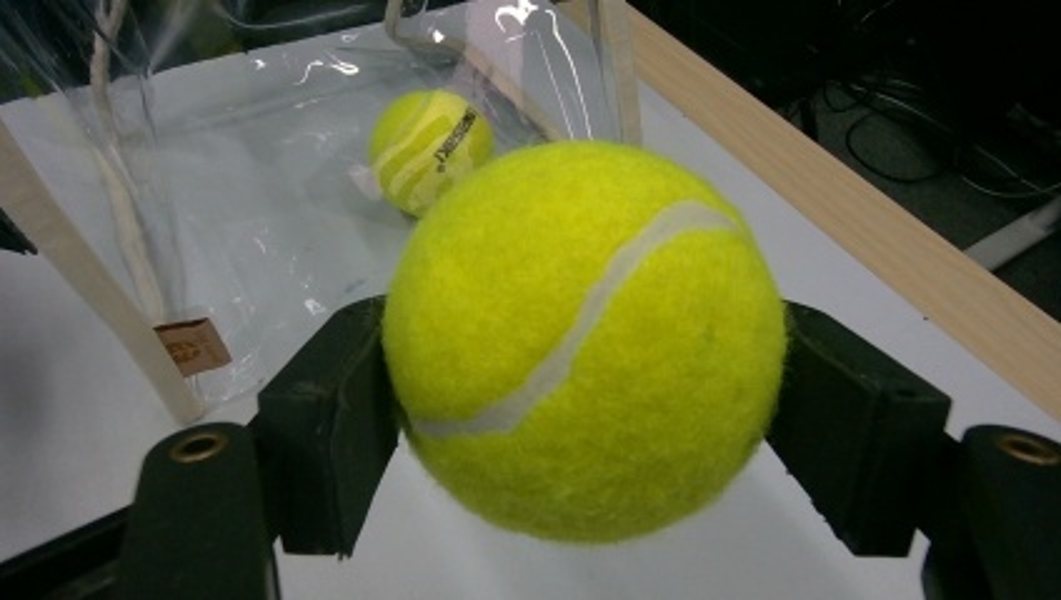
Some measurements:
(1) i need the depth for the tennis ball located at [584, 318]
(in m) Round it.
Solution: approx. 0.07 metres
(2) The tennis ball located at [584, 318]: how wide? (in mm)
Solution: approx. 58 millimetres
